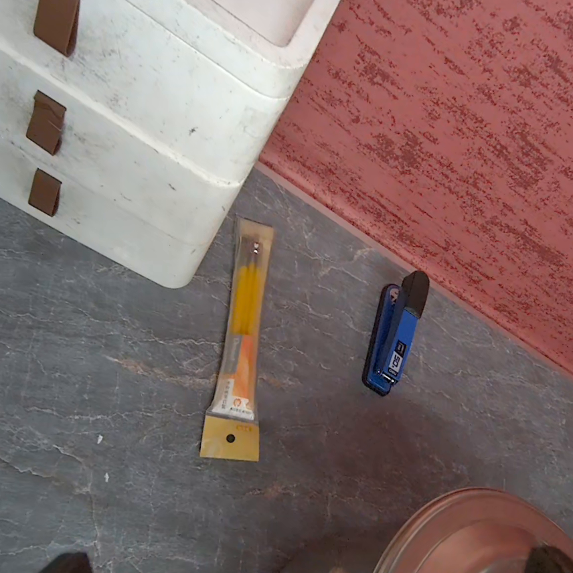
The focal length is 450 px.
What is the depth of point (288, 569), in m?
0.377
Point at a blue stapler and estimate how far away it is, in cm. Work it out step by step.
Pixel: (400, 308)
Edge pixels: (377, 392), (409, 274)
Span in pixels = √((409 - 377)² + (392 - 274)²) = 122 px
Real span ≈ 14.6 cm
Distance = focal length · real span / span in pixels = 450 · 14.6 / 122 = 53.9 cm
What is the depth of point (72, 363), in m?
0.378
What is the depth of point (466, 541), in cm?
28.1
